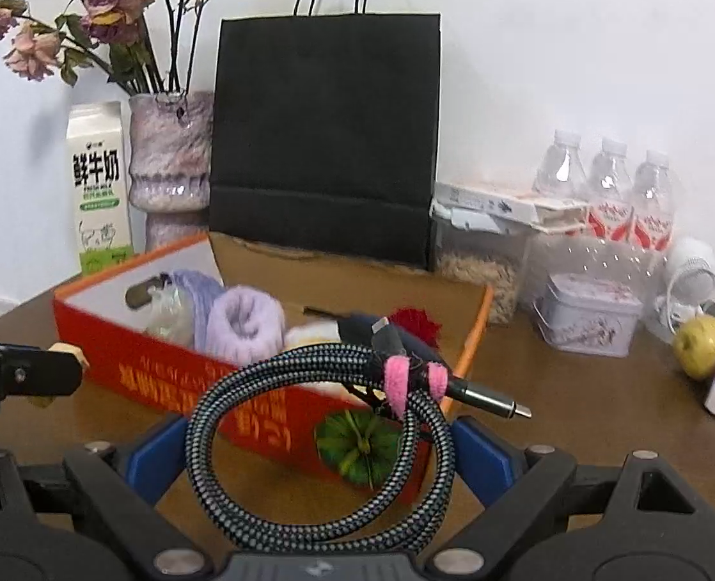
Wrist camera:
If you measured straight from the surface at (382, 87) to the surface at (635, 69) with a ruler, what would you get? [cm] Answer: 33.2
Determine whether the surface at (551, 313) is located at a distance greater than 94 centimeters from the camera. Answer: Nope
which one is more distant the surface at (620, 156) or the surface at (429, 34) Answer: surface at (620, 156)
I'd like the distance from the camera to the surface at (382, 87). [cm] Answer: 44.2
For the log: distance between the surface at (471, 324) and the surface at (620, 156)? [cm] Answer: 28.7
